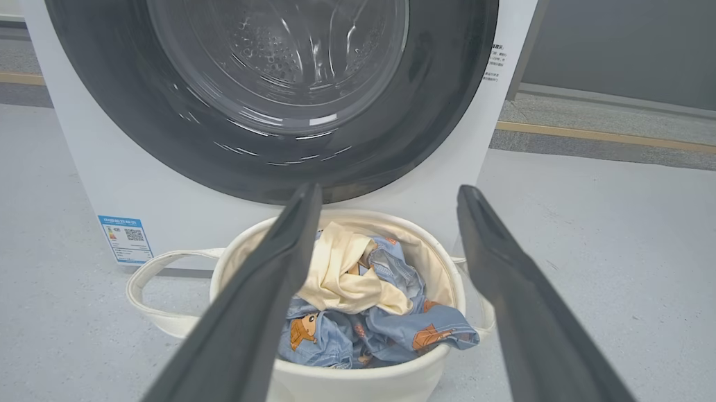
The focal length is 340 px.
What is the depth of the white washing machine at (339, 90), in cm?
44.1
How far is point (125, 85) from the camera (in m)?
0.393
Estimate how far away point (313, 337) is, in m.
0.384
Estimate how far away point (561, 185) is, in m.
1.110
